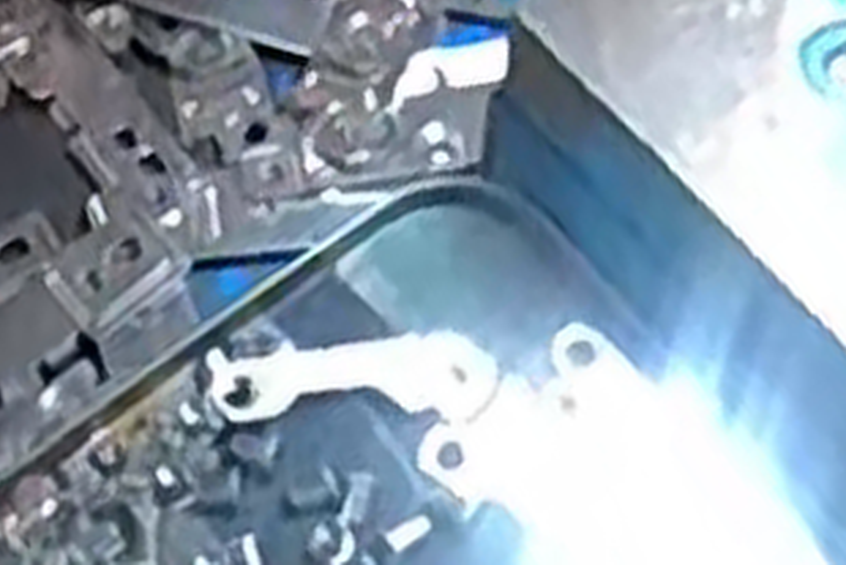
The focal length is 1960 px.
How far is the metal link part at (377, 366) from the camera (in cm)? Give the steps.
Opposite edges: (207, 379), (500, 377)
Actual span ≈ 4.8 cm
Span in the image = √((500 - 207)² + (379 - 377)²) = 293 px
Depth = focal length · actual span / span in the image = 1960 · 4.8 / 293 = 32.1 cm
